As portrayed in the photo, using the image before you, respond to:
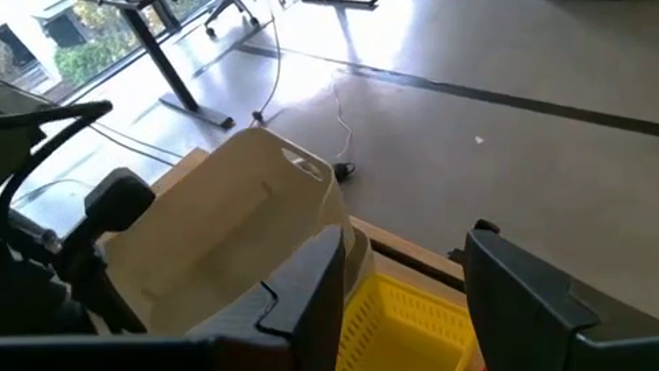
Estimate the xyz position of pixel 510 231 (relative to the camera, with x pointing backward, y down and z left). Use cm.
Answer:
(-151.3, 16.1, -64.0)

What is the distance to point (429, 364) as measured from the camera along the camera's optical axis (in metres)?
0.414

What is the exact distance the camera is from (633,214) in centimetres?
139.0

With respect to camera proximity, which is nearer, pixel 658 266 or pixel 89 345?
pixel 89 345

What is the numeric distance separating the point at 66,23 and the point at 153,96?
789mm

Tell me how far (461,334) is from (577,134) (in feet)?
5.382

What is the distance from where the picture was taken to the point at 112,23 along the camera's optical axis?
339.5 cm

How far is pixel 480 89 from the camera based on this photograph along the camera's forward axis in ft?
6.991

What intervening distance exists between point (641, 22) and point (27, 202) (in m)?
3.531

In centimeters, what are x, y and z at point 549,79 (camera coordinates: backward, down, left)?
(-201.6, -50.6, -105.4)

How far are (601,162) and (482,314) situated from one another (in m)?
1.795

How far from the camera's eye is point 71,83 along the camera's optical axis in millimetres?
3378

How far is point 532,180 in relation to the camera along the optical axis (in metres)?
1.634

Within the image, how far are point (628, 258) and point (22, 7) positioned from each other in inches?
145.95

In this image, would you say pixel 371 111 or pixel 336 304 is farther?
pixel 371 111

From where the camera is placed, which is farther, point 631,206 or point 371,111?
point 371,111

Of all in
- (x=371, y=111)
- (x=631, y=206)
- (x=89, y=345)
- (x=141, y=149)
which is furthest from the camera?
(x=141, y=149)

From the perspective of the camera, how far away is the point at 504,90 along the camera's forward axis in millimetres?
2067

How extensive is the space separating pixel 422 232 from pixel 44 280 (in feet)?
4.668

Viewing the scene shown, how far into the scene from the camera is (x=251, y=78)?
9.869ft

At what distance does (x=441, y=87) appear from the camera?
225.2 centimetres

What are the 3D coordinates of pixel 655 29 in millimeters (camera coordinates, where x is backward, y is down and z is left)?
(-2019, -774, -1617)

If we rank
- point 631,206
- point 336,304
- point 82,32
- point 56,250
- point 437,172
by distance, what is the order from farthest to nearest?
point 82,32 > point 437,172 > point 631,206 > point 56,250 > point 336,304
